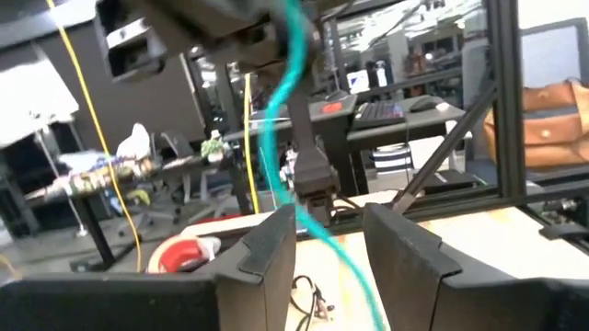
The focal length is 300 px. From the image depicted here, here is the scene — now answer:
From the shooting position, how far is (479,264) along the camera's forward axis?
62 mm

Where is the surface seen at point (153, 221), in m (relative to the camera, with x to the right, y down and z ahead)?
(-1.743, 0.635, 3.587)

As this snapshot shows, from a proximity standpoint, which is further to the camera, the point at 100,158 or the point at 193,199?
the point at 193,199

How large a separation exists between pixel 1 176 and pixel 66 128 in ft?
3.551

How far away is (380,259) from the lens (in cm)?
8.8

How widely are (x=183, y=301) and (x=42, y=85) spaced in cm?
434.1

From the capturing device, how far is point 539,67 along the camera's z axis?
1.360 meters

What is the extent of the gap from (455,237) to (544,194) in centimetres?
20.5

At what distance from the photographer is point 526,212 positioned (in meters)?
0.534

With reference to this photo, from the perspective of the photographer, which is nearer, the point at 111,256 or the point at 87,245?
the point at 111,256

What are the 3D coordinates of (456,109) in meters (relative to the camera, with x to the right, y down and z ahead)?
(0.513, -0.190, 0.957)

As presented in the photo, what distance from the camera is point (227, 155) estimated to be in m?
2.021

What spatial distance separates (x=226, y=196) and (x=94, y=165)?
1233mm

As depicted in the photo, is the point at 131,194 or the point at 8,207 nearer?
the point at 131,194

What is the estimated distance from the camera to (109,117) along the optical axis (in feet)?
11.115

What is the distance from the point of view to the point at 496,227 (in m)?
0.510

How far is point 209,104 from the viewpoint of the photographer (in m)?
3.490

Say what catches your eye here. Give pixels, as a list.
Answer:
- cord [290,84]
